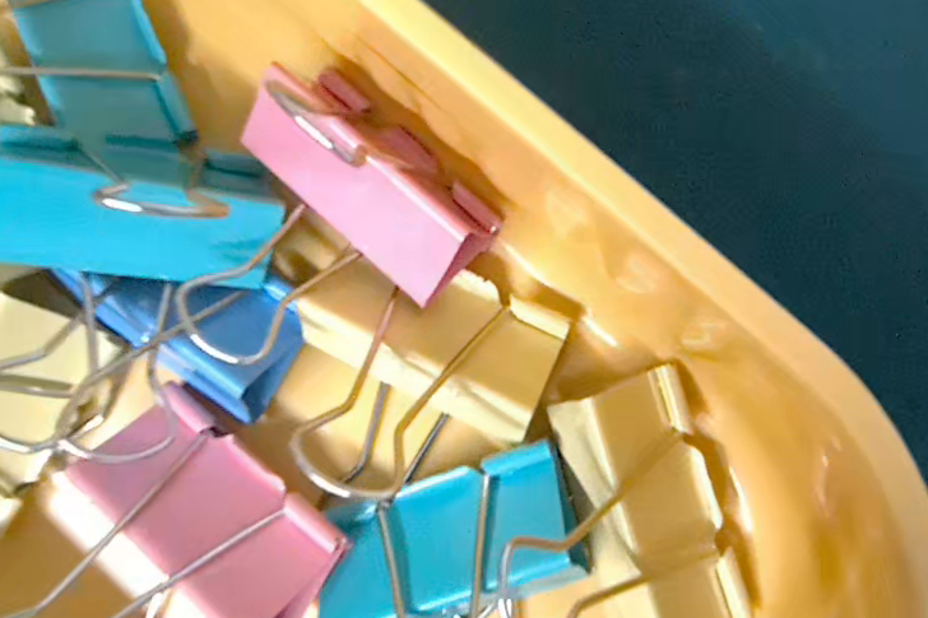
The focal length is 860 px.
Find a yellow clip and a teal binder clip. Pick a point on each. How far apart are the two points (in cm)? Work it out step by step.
Yellow clip: pixel (629, 450), depth ≈ 18.1 cm
Teal binder clip: pixel (170, 212), depth ≈ 17.1 cm
Difference across the image ≈ 10.4 cm
Depth difference = 18.1 − 17.1 = 1.0 cm
Straight-line distance = √(difference across the image² + depth difference²) = √(10.4² + 1.0²) = 10.4 cm
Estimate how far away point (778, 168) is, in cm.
19.6
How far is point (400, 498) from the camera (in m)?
0.181
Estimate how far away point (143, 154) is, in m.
0.183
